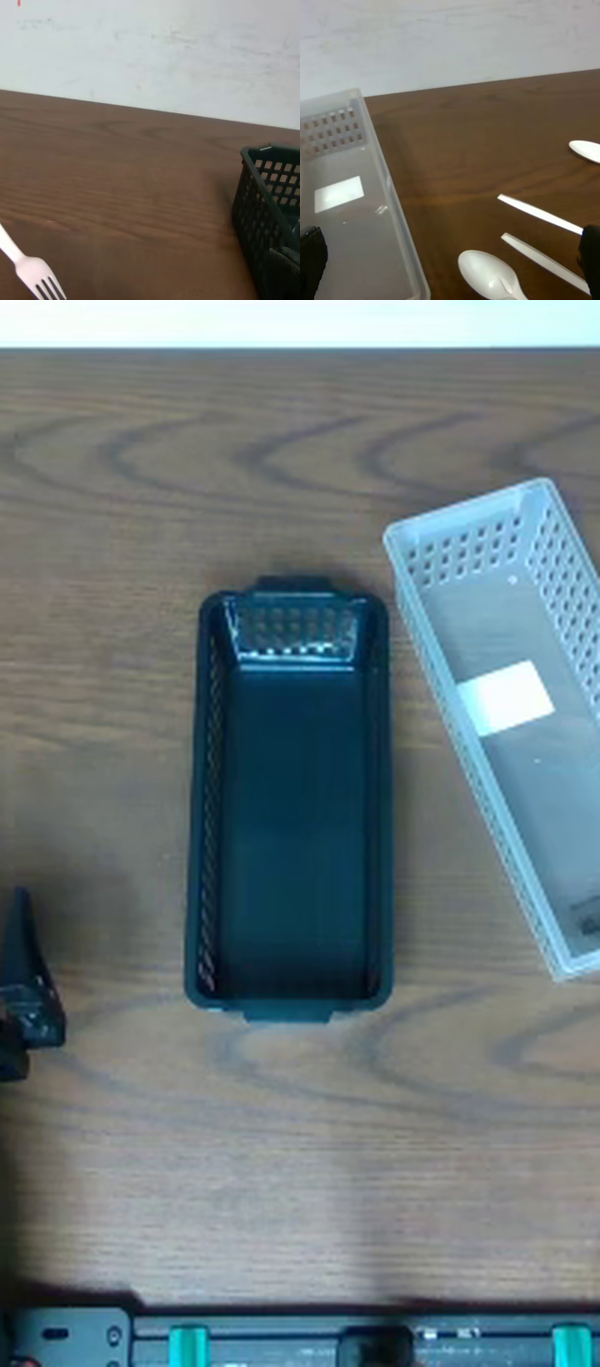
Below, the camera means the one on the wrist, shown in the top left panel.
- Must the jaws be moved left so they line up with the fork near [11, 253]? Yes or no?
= yes
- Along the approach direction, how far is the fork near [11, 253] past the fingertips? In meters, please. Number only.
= 0.142
